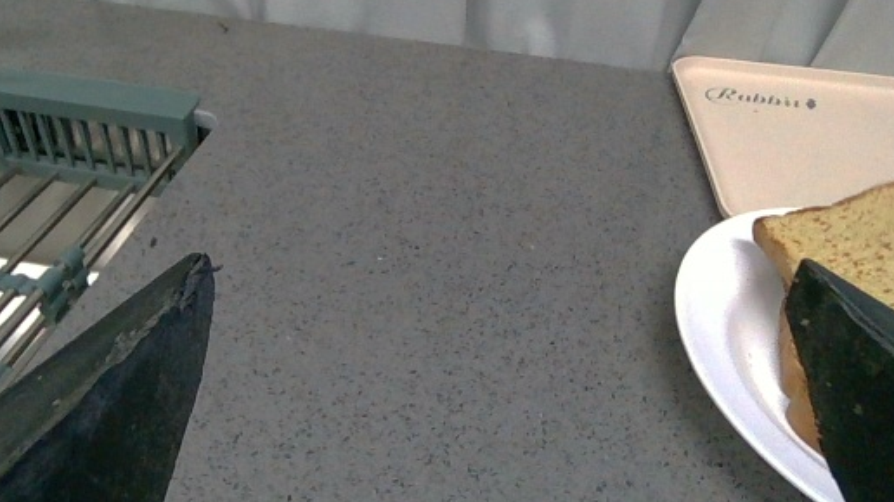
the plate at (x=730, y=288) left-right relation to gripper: right
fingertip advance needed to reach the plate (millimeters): 224
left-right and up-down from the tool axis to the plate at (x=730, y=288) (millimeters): right: 162; down: 194
